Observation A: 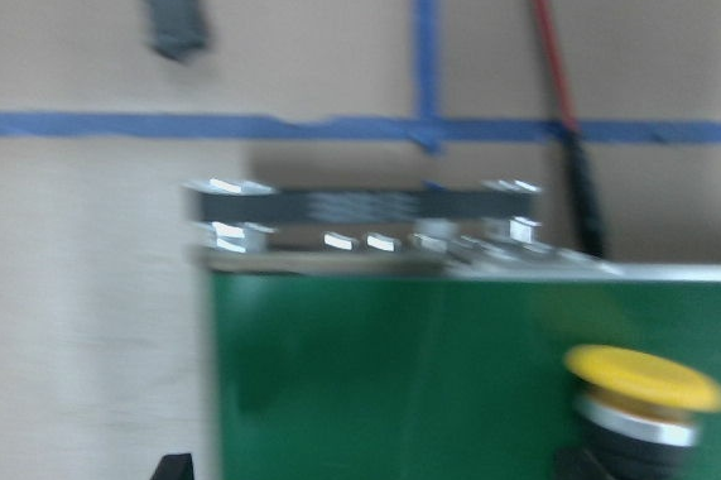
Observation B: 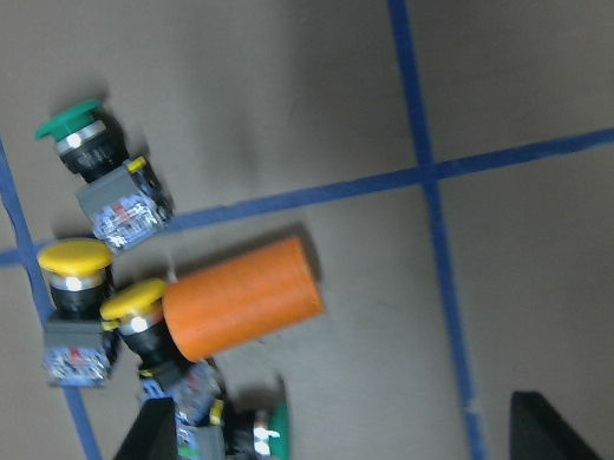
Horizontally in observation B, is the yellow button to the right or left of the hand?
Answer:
Left
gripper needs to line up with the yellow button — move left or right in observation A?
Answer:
Right
